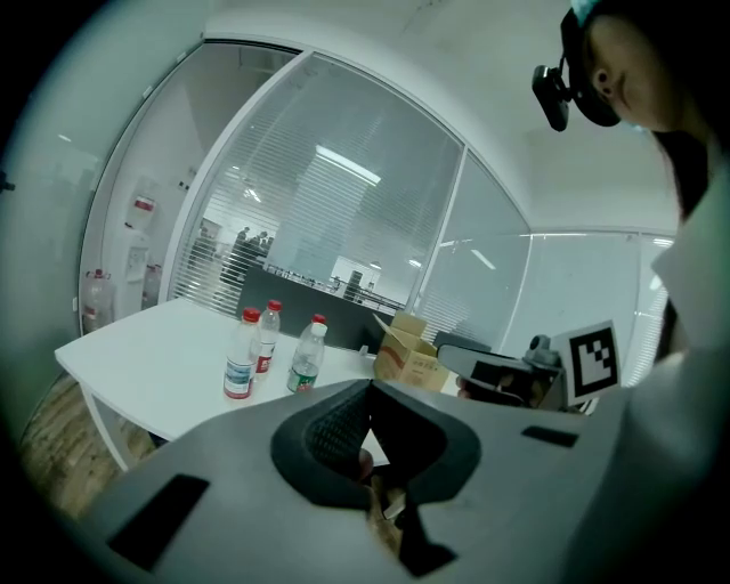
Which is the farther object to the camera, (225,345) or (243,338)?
(225,345)

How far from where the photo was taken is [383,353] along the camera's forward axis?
0.711 metres

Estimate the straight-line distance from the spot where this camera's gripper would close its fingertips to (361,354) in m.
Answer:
0.818

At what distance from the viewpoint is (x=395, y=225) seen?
90.3 centimetres

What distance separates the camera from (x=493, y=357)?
6.03 inches

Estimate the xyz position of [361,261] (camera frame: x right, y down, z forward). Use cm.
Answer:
(-3.6, -16.0, 87.7)

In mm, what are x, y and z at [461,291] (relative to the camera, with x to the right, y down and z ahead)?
(662, -9, 1133)

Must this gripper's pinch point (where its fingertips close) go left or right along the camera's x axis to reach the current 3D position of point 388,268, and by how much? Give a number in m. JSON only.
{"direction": "right", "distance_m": 0.104}

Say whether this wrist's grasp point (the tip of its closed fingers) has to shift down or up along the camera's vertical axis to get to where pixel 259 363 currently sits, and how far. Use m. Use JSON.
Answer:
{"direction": "down", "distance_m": 0.130}

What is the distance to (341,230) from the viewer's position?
2.689ft

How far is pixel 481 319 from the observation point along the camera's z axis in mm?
1279

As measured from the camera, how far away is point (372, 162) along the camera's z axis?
0.795 metres

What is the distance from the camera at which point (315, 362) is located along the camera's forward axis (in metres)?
0.403

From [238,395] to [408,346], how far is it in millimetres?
718

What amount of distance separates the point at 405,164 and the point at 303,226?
0.687 meters

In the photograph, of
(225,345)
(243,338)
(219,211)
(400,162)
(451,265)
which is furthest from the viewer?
(451,265)

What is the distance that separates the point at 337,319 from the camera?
2.682 ft

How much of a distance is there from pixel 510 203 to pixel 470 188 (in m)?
0.646

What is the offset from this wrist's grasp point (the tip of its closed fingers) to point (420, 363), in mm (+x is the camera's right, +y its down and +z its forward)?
(159, 172, 403)

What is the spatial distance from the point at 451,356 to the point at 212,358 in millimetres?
580

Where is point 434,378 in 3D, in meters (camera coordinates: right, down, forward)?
(0.222, 0.288, 0.524)

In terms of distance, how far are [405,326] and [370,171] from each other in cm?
82.5

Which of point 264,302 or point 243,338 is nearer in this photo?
point 243,338

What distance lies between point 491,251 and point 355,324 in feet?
4.016

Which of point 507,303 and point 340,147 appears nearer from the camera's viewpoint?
point 340,147

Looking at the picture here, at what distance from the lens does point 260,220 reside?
2.224 ft

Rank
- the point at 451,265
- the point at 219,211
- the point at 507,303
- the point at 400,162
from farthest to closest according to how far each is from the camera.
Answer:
the point at 507,303
the point at 451,265
the point at 400,162
the point at 219,211
